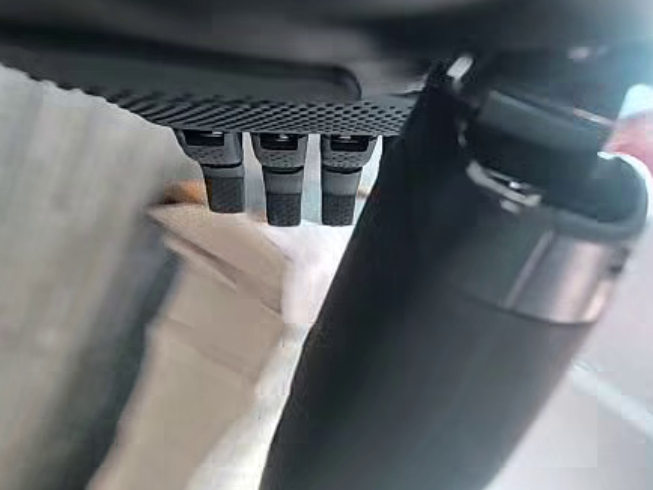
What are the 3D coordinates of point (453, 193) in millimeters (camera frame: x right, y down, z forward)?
(18, -7, 62)

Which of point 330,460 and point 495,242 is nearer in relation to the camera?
point 495,242

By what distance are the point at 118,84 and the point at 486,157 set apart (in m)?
0.056

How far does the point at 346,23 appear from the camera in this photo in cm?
5.5

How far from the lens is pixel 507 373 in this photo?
0.069m

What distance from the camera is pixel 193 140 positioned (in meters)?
0.148

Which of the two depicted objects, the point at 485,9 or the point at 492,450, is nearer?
the point at 485,9

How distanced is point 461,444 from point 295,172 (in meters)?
0.118

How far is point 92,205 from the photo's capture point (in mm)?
1028

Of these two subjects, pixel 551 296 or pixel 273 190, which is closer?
pixel 551 296

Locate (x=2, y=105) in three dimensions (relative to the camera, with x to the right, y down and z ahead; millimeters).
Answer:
(-531, -228, 740)

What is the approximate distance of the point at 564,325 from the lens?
6.5 centimetres

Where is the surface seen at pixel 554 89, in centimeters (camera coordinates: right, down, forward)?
(3.0, -2.1, 6.0)

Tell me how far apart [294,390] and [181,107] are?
0.061 meters

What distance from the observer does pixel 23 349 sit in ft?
3.760

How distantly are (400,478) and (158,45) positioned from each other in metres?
0.077

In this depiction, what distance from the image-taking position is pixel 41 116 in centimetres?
80.2

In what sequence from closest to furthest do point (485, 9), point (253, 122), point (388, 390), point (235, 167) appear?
point (485, 9) < point (388, 390) < point (253, 122) < point (235, 167)

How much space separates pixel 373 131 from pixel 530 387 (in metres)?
0.069

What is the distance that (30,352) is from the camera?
3.881 feet

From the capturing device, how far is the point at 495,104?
2.39 inches

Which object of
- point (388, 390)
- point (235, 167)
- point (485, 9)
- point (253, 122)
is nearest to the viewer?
point (485, 9)
